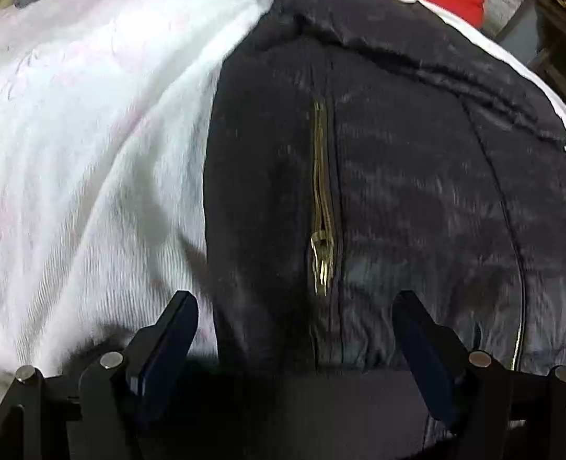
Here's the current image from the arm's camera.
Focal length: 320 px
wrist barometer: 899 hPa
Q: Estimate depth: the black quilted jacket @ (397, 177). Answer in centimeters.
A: 20.6 centimeters
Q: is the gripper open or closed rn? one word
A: Open
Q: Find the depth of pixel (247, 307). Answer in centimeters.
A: 15.1 centimeters
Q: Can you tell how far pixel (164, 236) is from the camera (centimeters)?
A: 16.4 centimeters
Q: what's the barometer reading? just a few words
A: 899 hPa
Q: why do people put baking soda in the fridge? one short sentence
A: It helps absorb unpleasant smells.
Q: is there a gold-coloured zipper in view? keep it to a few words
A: Yes, there is
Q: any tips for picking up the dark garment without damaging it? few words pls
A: Pinch the fabric, avoid the zippers
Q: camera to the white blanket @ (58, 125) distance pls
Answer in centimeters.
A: 18.5 centimeters
